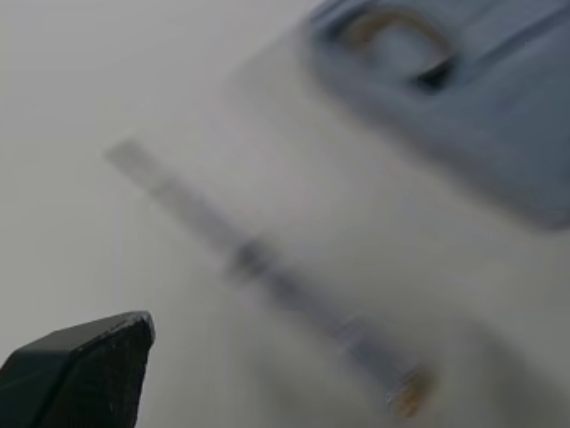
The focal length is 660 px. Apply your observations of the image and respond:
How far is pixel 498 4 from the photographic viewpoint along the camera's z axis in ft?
0.875

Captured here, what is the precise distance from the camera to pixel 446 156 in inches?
8.65

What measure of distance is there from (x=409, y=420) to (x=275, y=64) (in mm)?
144

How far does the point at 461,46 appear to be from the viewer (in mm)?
252

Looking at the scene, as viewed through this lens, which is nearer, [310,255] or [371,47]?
[310,255]

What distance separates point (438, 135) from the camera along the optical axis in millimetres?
220

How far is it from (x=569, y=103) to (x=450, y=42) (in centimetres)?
4.9

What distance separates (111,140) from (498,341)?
0.470ft

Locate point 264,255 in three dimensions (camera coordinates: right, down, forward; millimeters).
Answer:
(-6, 13, 203)

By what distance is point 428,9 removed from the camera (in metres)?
0.264

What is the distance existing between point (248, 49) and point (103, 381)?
7.81 inches

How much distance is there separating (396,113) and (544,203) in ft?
0.188

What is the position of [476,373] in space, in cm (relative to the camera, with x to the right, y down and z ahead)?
(5.3, 4.4, 17.9)

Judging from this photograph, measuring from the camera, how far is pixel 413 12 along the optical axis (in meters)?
0.262

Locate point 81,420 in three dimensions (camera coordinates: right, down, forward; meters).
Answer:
(-0.023, 0.023, 0.073)

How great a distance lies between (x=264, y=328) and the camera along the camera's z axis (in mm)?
189

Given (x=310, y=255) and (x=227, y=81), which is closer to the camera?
(x=310, y=255)

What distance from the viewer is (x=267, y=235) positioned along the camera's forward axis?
209mm

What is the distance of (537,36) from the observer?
257 millimetres

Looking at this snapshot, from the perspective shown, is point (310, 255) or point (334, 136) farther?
point (334, 136)

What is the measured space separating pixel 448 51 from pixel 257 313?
0.126m
